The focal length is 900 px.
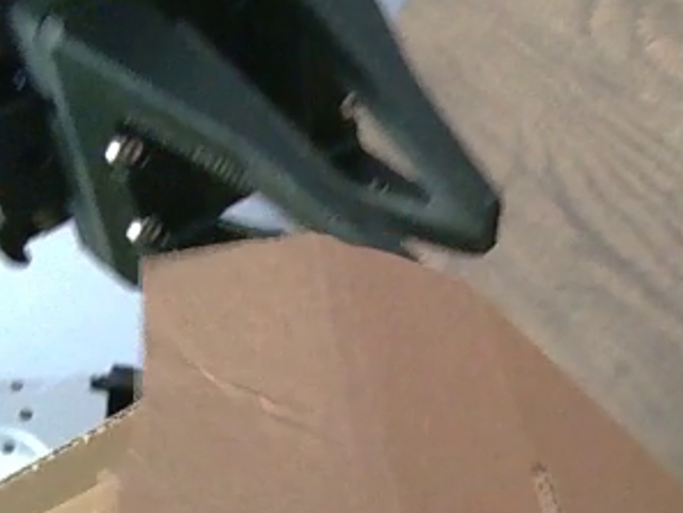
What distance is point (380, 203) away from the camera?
19.6cm

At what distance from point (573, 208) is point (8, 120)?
1.003 ft

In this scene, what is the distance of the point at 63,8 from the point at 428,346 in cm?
9.1

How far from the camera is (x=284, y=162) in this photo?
0.553ft

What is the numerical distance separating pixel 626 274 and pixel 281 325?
0.285 m

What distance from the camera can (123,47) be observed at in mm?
172

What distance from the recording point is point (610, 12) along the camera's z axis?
18.19 inches

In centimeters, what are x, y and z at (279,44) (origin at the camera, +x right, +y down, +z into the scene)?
(-1.3, -4.7, 20.9)

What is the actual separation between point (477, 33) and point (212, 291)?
0.464 metres

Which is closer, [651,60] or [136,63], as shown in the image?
[136,63]

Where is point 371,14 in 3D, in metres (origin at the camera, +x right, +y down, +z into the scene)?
(0.007, -0.050, 0.193)

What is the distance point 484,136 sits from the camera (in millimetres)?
532

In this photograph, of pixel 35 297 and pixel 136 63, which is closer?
pixel 136 63

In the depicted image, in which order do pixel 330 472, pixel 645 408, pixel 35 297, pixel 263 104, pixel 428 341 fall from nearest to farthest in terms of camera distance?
pixel 330 472
pixel 428 341
pixel 263 104
pixel 645 408
pixel 35 297

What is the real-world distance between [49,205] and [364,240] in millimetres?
85

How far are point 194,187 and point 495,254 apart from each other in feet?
1.006

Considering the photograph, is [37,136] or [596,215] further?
[596,215]

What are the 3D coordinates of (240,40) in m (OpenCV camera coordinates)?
(-0.022, -0.048, 0.210)

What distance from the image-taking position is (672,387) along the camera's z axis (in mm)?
351

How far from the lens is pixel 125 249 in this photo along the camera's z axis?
207mm

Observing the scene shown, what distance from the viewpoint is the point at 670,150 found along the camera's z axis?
39.4 cm

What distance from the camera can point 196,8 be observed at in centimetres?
19.8

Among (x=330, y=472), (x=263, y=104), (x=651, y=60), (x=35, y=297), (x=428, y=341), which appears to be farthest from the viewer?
(x=35, y=297)
